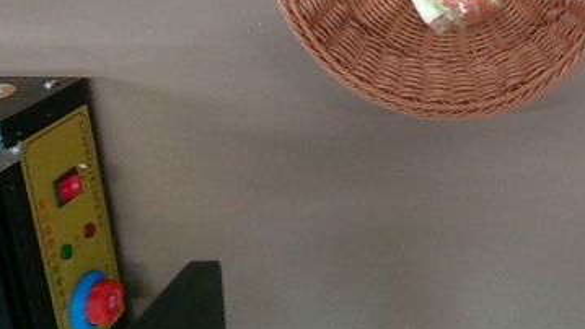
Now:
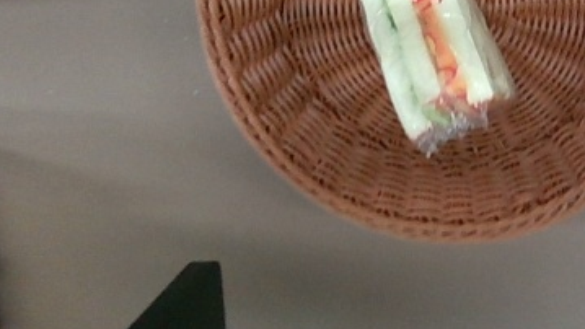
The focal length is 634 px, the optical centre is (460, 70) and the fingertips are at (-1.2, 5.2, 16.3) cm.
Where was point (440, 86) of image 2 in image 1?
out of view
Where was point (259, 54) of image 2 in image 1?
out of view
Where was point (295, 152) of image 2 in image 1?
[341, 57]
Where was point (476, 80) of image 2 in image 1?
out of view
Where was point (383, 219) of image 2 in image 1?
[409, 103]
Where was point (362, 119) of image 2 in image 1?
[388, 34]
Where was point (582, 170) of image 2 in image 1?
[553, 57]
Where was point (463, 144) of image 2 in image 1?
[465, 48]
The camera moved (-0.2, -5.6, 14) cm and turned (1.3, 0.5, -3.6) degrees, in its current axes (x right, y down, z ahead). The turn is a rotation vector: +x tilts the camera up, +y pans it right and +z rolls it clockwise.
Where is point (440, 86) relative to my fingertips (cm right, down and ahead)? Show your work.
Same point in image 1: out of view, so can't triangulate
Depth by eye: about 30.1 cm
Right of the camera = (x - centre x) * depth / focal length = (440 - 460) * 30.1 / 634 = -0.9 cm
Down from the camera = (y - centre y) * depth / focal length = (86 - 70) * 30.1 / 634 = 0.8 cm
Offset = (right, down, depth) - fingertips = (-0.9, 0.8, 30.1) - (-1.2, 5.2, 16.3) = (0.3, -4.4, 13.8) cm
Would closing now pinch that exact spot? no
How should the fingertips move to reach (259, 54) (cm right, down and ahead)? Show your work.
Same point in image 1: out of view, so can't triangulate
Depth by eye: about 39.6 cm
Right of the camera = (x - centre x) * depth / focal length = (259 - 460) * 39.6 / 634 = -12.6 cm
Down from the camera = (y - centre y) * depth / focal length = (54 - 70) * 39.6 / 634 = -1.0 cm
Offset = (right, down, depth) - fingertips = (-12.6, -1.0, 39.6) - (-1.2, 5.2, 16.3) = (-11.4, -6.2, 23.3) cm
Would closing now pinch that exact spot? no
